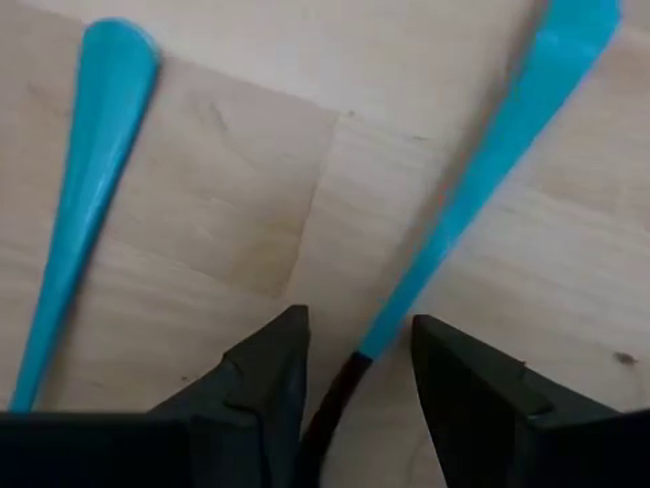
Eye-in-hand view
Operator: How far sideways must you move the gripper to be aligned with the light-blue handle @ (580,21)?
Robot: 2.1 inches to the right
Operator: which way in the cam pic up or down so the jaws face the light-blue handle @ (580,21)
Robot: up
